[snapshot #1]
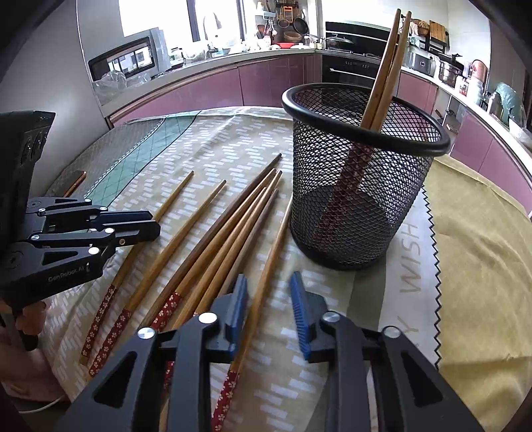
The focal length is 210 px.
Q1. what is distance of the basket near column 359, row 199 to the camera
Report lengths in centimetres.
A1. About 8.5 centimetres

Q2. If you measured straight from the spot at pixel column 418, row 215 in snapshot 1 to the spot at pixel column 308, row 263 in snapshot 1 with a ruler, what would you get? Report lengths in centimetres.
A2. About 11.8 centimetres

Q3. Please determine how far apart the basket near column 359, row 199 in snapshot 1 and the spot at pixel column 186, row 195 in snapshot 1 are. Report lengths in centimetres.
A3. About 16.1 centimetres

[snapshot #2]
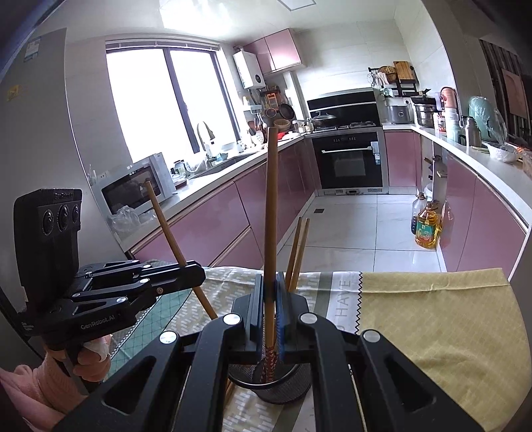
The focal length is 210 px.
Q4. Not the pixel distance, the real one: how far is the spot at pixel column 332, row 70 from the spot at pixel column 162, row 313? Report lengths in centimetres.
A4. About 288.4 centimetres

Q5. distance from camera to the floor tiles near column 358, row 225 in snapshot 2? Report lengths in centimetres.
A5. About 171.0 centimetres

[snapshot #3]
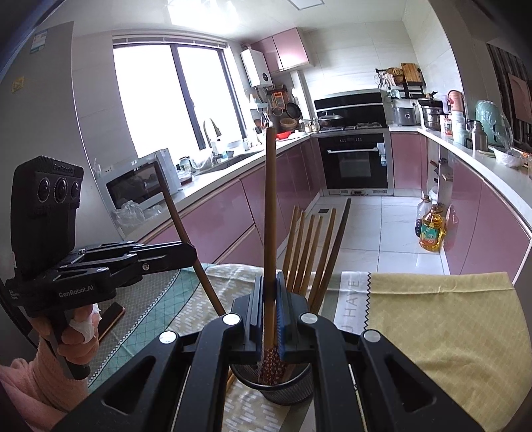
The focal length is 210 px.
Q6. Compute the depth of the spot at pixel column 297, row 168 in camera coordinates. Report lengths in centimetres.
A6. About 187.5 centimetres

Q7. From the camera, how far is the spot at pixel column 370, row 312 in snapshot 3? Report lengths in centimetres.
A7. About 25.9 centimetres

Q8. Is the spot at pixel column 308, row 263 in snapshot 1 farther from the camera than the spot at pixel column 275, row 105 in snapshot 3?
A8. No

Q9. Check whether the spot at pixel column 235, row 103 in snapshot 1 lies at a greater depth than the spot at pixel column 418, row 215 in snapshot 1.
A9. Yes

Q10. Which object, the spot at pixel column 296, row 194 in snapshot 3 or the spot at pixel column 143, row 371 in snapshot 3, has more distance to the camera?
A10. The spot at pixel column 296, row 194 in snapshot 3

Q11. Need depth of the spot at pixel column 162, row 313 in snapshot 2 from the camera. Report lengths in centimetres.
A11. About 37.8 centimetres

